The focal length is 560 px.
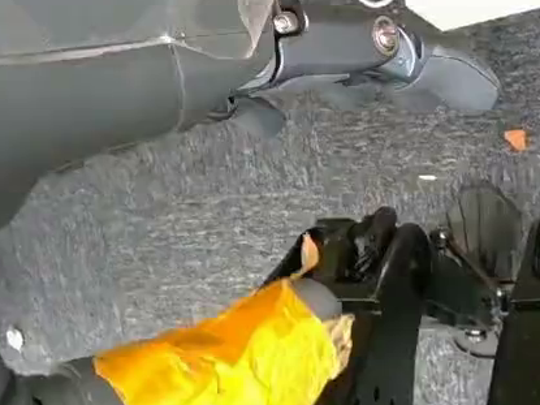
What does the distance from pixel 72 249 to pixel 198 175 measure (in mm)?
395

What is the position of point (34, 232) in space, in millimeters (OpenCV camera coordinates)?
(-509, 69, 1319)

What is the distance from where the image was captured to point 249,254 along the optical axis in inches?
38.83

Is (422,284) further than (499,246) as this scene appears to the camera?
No

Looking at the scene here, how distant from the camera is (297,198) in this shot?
3.006ft

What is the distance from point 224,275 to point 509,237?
20.11 inches

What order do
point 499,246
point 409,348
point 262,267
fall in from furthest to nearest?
point 262,267
point 499,246
point 409,348

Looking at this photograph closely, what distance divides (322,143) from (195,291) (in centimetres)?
38.6

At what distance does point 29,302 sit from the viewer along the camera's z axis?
1.368 m

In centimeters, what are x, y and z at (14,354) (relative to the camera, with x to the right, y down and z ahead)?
(-60.7, 37.1, 143.3)

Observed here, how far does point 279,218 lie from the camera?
94.1 centimetres

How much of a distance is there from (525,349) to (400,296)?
11.6cm

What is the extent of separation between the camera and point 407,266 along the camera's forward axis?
1.225 ft

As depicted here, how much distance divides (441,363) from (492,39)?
49.5cm

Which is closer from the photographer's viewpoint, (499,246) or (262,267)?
(499,246)

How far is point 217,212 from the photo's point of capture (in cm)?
101.0

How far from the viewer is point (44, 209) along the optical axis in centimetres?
128.9

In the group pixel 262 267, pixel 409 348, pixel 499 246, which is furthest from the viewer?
pixel 262 267

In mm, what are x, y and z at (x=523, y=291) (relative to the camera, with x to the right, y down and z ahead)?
(136, 47, 280)

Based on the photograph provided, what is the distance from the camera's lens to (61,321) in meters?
1.307

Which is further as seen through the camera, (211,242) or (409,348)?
(211,242)

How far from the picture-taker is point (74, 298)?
127.1 cm

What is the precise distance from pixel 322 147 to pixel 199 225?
28.9 cm
